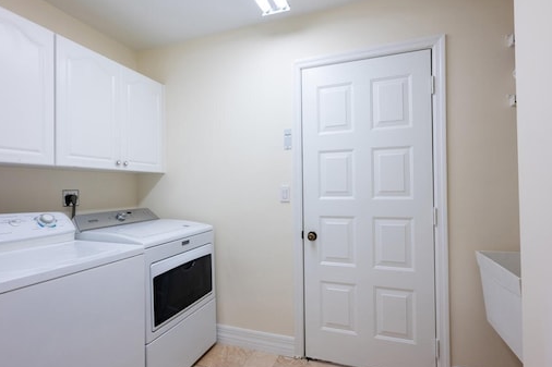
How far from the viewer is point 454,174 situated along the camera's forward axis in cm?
171

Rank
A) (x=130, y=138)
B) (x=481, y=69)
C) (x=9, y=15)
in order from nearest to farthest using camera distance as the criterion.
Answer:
(x=9, y=15), (x=481, y=69), (x=130, y=138)

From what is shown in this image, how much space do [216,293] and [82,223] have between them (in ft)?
3.61

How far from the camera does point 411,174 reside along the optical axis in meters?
1.79

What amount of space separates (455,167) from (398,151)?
332mm

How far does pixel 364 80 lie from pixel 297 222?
1.08 meters

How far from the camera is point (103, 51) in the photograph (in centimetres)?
224

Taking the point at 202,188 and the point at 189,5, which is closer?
the point at 189,5

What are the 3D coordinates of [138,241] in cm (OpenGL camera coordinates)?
(-78, -33, -157)

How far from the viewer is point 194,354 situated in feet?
6.32

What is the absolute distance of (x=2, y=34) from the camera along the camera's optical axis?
1.37 m

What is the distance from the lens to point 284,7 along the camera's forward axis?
1774 mm

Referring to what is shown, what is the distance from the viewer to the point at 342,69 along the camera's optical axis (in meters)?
1.94

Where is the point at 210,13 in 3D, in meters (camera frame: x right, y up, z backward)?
(-0.48, 1.23, -2.03)

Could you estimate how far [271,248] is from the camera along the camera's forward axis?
6.95 ft

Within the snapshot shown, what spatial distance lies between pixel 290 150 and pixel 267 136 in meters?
0.22

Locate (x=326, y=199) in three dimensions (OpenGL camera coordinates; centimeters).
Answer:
(36, -12, -197)

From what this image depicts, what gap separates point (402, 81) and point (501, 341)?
5.45 ft

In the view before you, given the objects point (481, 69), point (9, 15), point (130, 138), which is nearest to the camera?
point (9, 15)

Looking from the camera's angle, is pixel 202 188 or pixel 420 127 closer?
pixel 420 127

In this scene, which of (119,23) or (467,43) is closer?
(467,43)

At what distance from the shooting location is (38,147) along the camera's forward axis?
1514 millimetres

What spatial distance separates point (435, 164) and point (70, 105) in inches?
88.7
